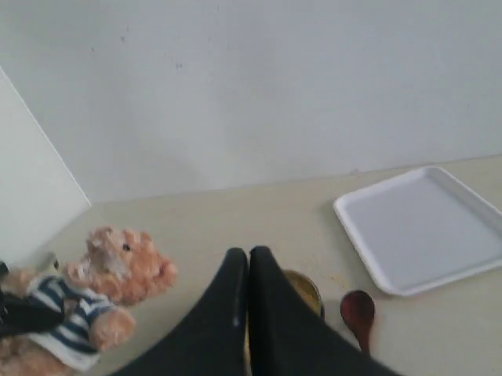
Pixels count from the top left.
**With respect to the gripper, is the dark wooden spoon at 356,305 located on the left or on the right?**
right

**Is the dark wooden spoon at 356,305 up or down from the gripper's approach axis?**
down

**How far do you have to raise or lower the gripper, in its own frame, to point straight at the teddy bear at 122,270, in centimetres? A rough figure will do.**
down: 22

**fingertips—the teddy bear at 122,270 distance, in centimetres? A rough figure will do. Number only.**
43

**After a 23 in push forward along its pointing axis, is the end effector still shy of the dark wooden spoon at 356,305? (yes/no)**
no

